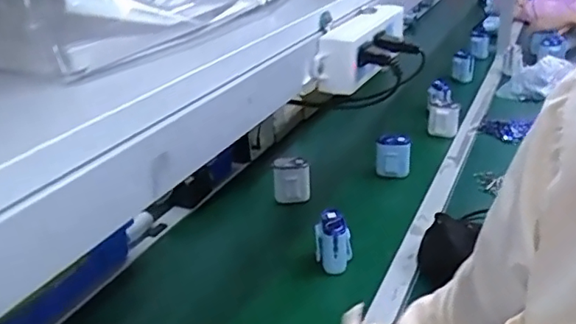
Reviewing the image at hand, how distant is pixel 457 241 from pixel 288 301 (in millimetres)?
273

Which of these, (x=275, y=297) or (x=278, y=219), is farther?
(x=278, y=219)

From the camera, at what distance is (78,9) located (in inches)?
11.95

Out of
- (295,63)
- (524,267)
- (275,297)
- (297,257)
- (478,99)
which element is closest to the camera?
(524,267)

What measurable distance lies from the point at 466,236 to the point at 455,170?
385mm

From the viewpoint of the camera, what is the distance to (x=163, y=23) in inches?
14.19

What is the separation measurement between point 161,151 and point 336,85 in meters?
0.22

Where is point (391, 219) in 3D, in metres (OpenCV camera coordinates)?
(0.236, 0.132, 1.276)

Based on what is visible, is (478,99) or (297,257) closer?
(297,257)

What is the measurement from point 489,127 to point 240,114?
1135 millimetres

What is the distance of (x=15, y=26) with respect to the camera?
324mm

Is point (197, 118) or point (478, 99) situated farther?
point (478, 99)

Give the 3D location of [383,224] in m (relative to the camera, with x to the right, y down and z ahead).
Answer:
(0.216, 0.143, 1.267)

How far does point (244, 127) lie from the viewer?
1.270 ft

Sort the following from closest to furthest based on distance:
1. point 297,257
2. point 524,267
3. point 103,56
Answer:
1. point 524,267
2. point 103,56
3. point 297,257

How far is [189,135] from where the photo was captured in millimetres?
331

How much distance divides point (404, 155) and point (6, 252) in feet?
3.30

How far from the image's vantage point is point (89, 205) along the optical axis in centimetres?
26.3

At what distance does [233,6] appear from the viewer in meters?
0.43

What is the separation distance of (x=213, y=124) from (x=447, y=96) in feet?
3.83

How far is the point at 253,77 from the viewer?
0.39 meters

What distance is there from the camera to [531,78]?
5.241 ft

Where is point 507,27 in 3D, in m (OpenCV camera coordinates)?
(0.743, -0.456, 1.896)
